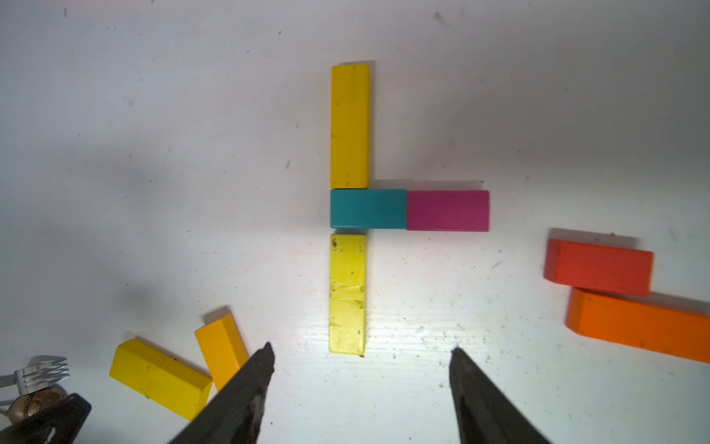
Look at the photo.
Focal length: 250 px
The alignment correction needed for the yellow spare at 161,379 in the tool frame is 17 cm left and 13 cm down.
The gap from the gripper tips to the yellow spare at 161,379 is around 23 cm.
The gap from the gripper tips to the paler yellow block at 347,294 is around 10 cm.
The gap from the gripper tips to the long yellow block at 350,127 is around 15 cm.
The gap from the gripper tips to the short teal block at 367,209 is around 11 cm.
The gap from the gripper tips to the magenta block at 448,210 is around 13 cm.
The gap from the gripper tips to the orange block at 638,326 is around 21 cm.
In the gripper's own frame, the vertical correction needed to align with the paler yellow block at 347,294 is 5 cm down.
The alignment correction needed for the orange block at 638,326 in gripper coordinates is 20 cm right and 5 cm down.
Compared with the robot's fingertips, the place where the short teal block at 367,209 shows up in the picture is higher.
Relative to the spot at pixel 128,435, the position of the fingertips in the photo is higher.
